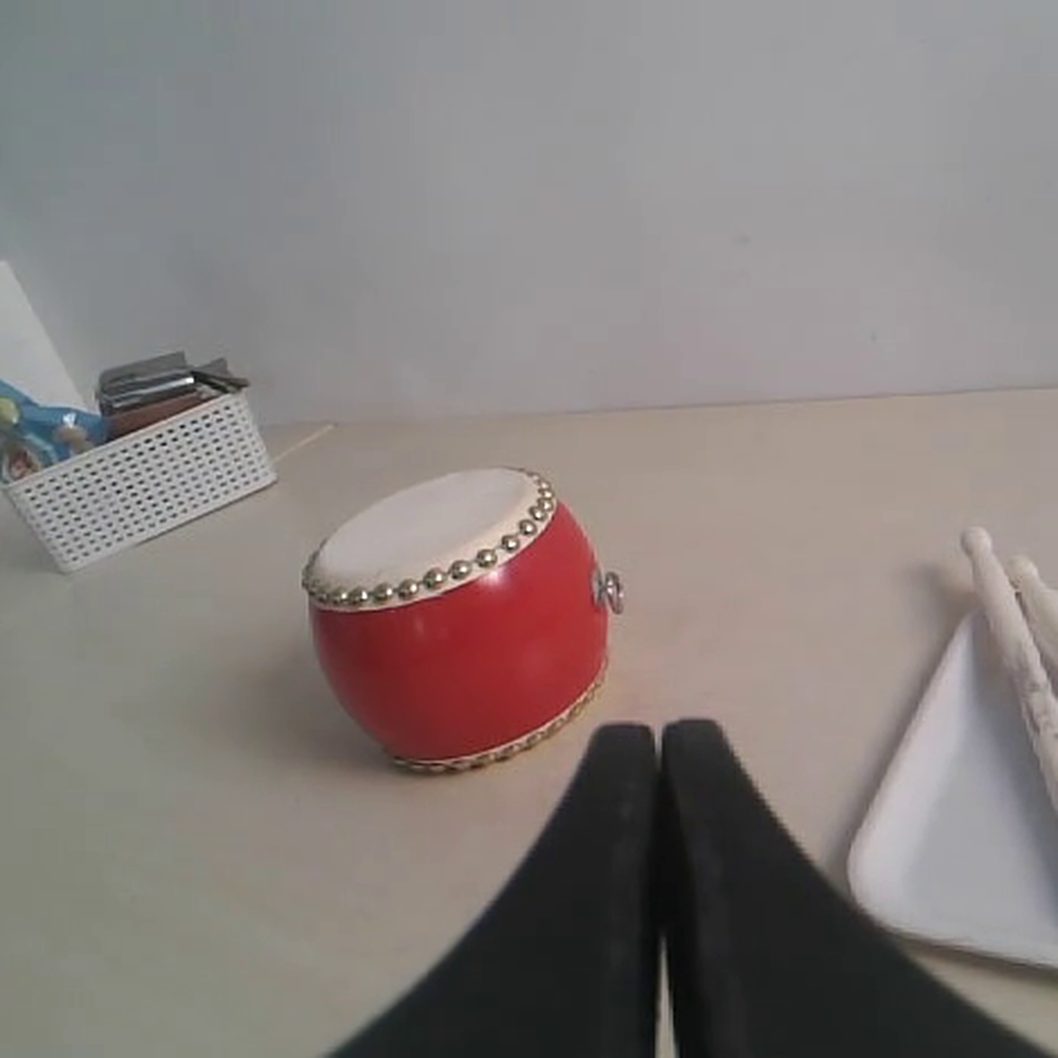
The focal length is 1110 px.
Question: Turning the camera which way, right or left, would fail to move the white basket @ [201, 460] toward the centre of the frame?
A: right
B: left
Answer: A

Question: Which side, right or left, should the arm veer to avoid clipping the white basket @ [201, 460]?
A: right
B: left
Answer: A

